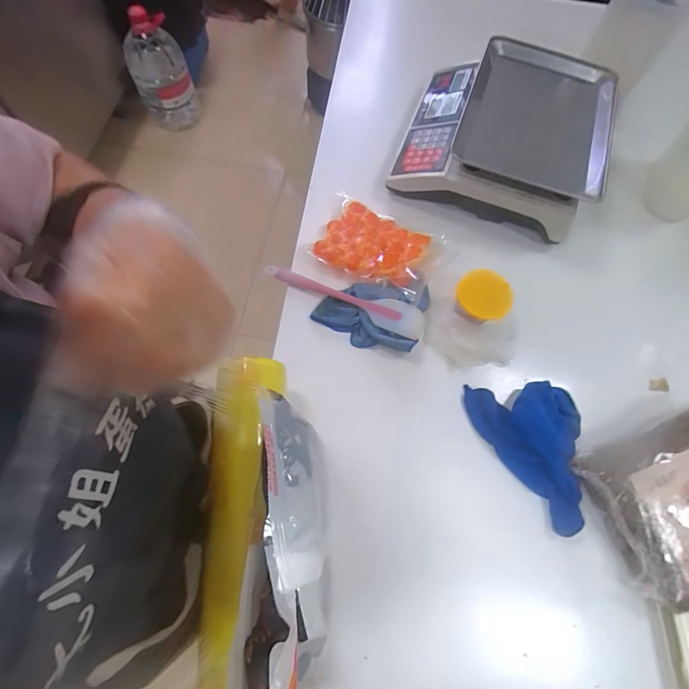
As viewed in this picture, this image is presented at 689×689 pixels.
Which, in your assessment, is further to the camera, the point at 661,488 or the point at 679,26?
the point at 679,26

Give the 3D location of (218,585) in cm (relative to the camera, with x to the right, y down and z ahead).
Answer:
(-12.6, 24.1, 38.6)

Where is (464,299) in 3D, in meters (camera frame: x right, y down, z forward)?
(0.172, -0.065, 0.552)

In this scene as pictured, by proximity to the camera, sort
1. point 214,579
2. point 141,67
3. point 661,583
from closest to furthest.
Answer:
point 214,579, point 661,583, point 141,67

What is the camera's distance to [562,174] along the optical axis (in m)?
0.91

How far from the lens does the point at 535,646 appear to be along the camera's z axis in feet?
1.54

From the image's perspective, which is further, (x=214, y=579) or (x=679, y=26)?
(x=679, y=26)

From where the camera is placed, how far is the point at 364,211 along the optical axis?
2.158ft

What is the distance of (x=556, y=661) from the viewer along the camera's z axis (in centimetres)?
46.5

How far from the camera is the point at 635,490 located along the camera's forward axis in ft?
1.59

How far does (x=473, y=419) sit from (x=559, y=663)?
29.9 cm

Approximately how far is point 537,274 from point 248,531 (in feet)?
1.92

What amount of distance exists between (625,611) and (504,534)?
6.46 inches

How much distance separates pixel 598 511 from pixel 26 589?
0.59m

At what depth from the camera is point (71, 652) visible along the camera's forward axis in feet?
0.73

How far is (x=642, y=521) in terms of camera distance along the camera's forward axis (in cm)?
47.9

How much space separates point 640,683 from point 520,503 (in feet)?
0.75

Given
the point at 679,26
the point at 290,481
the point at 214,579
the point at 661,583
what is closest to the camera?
the point at 290,481

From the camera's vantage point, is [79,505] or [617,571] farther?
[617,571]

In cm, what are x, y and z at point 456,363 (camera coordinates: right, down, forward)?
(16.9, 2.8, 58.3)

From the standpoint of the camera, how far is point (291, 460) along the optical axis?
28.9cm

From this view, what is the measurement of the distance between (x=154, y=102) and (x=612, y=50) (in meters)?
2.01

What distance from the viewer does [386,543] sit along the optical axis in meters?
0.52
